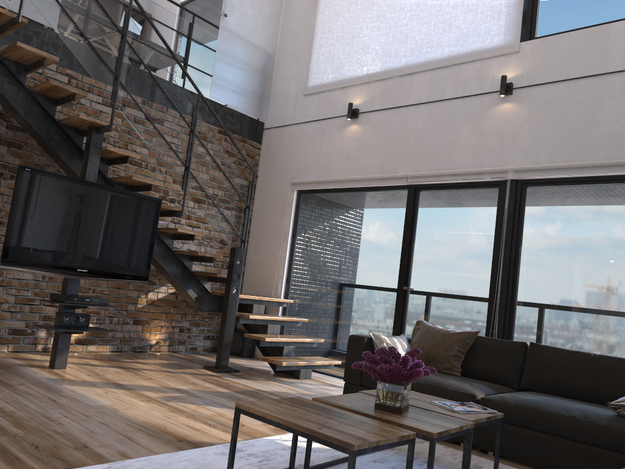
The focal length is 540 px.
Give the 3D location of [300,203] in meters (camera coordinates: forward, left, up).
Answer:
(6.46, 0.14, 0.47)

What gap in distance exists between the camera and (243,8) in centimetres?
661

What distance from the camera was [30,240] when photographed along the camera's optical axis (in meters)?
4.01

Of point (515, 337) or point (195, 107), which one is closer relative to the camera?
point (515, 337)

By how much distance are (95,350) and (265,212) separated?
2.52 meters

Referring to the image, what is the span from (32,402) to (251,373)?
92.7 inches

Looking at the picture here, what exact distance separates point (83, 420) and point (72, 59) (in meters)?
3.60

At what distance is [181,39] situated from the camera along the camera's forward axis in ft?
20.2

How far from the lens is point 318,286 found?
20.0 feet

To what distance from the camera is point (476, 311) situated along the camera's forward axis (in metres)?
4.84

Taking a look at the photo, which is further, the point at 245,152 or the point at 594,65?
the point at 245,152

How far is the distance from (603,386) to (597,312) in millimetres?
831

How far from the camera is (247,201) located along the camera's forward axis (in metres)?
5.55

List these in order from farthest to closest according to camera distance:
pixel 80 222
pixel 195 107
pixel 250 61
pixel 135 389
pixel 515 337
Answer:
pixel 250 61 → pixel 195 107 → pixel 515 337 → pixel 80 222 → pixel 135 389

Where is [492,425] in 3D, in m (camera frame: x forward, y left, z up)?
(3.29, -1.10, -1.11)

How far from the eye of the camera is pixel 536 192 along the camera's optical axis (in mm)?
4647

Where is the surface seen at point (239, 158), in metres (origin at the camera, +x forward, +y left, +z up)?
(6.71, 0.90, 1.05)

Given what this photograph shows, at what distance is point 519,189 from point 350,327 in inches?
86.5

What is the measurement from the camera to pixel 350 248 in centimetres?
586

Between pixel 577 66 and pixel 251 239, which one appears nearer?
pixel 577 66

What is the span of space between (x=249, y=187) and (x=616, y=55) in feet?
11.3

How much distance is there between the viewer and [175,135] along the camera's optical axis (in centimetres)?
489

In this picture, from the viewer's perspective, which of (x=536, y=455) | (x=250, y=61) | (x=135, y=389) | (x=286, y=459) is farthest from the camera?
(x=250, y=61)
